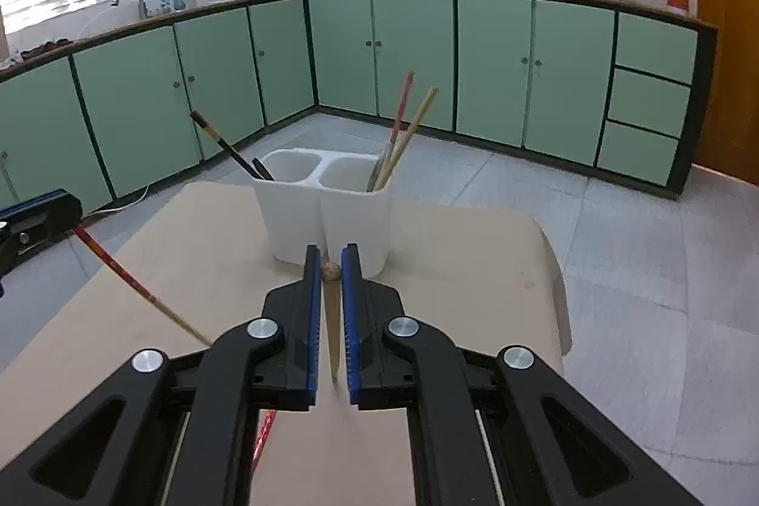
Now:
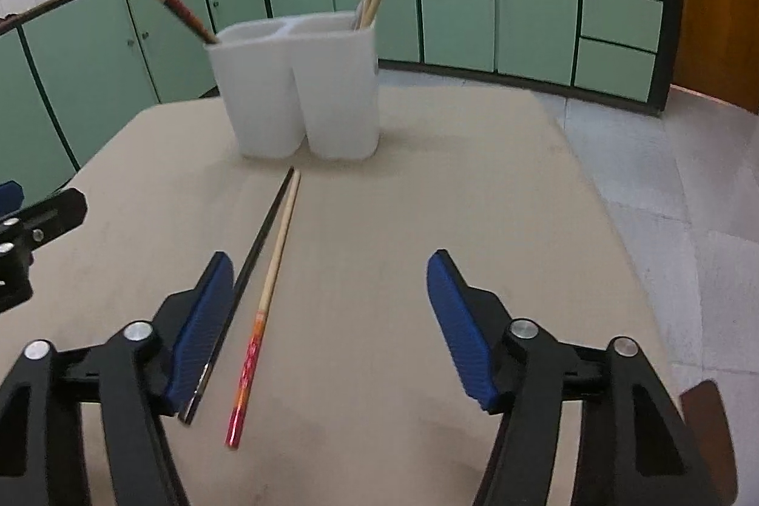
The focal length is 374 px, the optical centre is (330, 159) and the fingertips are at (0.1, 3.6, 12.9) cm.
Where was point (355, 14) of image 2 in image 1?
[377, 160]
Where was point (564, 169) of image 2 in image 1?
[534, 306]
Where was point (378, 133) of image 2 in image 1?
[387, 255]
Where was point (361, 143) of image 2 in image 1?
[371, 266]
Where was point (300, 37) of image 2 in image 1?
[328, 189]
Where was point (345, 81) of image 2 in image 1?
[362, 223]
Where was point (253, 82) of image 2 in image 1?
[288, 212]
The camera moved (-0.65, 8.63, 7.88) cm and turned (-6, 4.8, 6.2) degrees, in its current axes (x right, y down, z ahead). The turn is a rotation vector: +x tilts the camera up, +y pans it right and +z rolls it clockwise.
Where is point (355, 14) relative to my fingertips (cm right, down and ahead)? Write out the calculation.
Match in image 1: (377, 160)
Lens distortion: too large to triangulate
Estimated depth ≈ 32.4 cm
Right of the camera ≈ 2.3 cm
Down from the camera ≈ -13.3 cm
Offset = (right, down, depth) - fingertips = (2.3, -13.3, 32.4) - (0.1, 3.6, 12.9) = (2.2, -16.9, 19.5) cm
Between the fingers? no
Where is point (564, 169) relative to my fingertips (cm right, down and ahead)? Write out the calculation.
Match in image 1: (534, 306)
Lens distortion: too large to triangulate
Estimated depth ≈ 28.0 cm
Right of the camera ≈ 20.4 cm
Down from the camera ≈ 0.8 cm
Offset = (right, down, depth) - fingertips = (20.4, 0.8, 28.0) - (0.1, 3.6, 12.9) = (20.3, -2.8, 15.1) cm
Between the fingers? no
